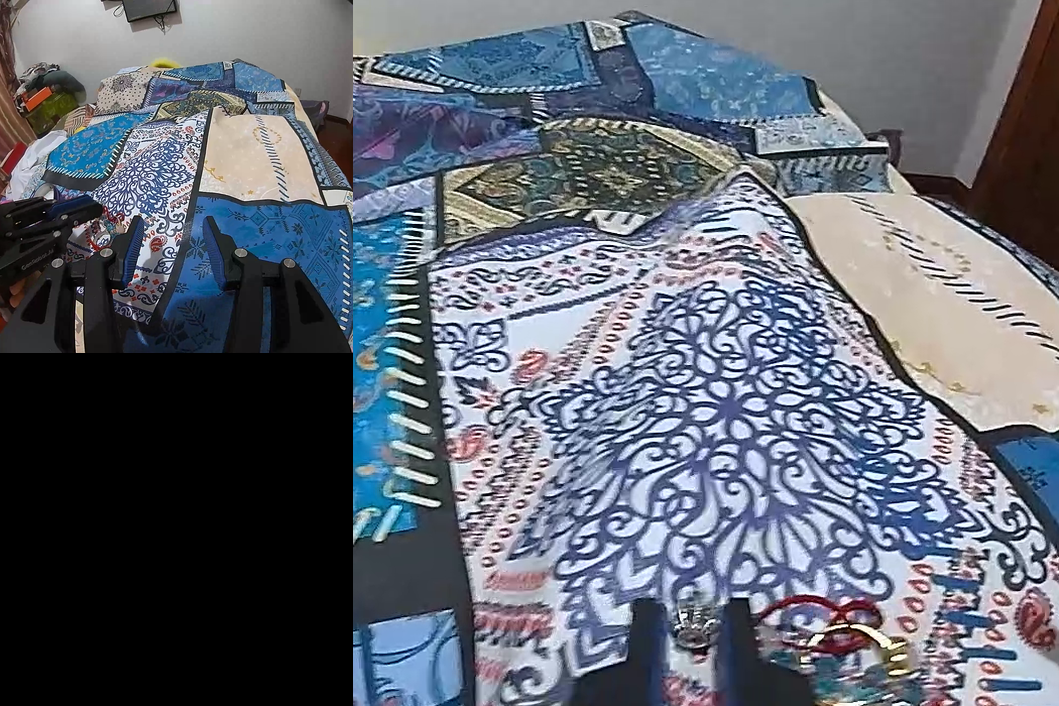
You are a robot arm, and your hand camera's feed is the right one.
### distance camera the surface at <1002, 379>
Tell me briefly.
Approximately 23.7 cm.

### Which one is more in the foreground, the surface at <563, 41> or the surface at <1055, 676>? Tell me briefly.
Going with the surface at <1055, 676>.

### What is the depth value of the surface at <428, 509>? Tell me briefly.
17.4 cm, roughly.

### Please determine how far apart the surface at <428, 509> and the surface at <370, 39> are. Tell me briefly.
Roughly 133.7 cm in a straight line.

